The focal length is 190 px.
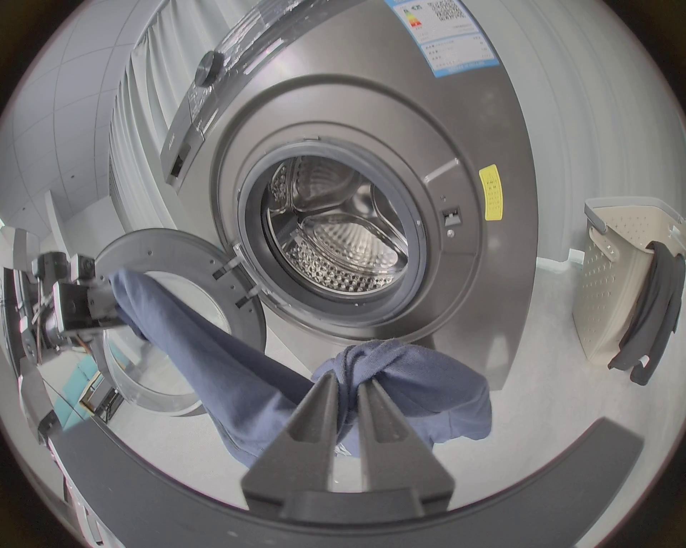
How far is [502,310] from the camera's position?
0.209 metres

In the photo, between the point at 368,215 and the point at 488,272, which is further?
the point at 368,215

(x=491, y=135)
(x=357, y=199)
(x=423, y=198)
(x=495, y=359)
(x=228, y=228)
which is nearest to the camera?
(x=491, y=135)

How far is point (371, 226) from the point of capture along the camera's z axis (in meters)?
0.533

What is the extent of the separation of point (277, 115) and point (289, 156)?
5.7cm

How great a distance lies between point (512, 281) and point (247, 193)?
39.6 centimetres

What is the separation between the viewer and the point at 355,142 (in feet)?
0.574

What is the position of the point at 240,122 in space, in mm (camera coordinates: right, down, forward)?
(-144, -210, 193)

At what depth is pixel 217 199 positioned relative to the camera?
29.8 cm

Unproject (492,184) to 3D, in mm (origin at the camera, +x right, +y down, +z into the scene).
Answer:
(144, -86, 140)

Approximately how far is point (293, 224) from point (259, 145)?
0.381 meters

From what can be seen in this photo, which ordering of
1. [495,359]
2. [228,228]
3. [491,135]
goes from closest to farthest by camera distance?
[491,135], [495,359], [228,228]

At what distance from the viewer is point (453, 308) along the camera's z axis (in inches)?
9.49

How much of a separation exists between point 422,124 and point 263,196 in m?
0.283

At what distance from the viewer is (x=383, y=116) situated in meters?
0.148

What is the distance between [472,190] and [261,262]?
1.202ft

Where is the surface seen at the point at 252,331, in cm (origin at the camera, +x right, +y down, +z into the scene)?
(-20.5, 13.1, 37.9)

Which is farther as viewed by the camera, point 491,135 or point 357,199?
point 357,199

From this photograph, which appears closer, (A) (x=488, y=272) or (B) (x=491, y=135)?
(B) (x=491, y=135)

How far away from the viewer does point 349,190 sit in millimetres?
488

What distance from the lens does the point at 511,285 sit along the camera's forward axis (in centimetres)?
18.6

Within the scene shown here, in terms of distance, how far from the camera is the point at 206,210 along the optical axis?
320mm

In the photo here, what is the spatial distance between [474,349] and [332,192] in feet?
1.694
